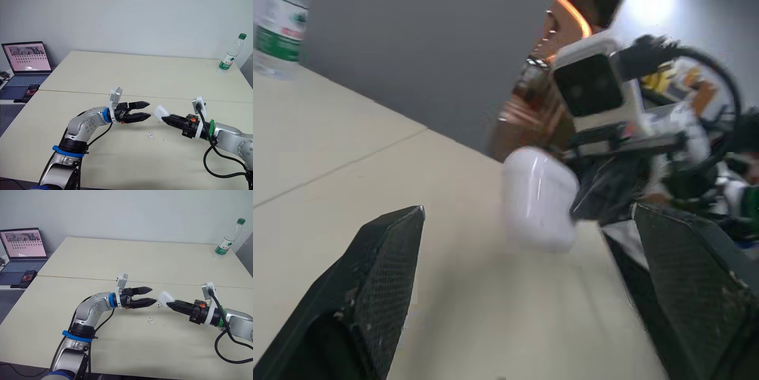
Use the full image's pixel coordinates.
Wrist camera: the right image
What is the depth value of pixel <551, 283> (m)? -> roughly 0.333 m
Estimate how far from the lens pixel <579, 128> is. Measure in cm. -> roughly 22.7 cm
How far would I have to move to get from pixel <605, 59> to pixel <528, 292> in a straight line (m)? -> roughly 0.215 m
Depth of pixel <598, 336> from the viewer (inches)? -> roughly 11.3 in
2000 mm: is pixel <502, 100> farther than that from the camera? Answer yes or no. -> no
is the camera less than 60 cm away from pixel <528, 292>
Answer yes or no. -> yes
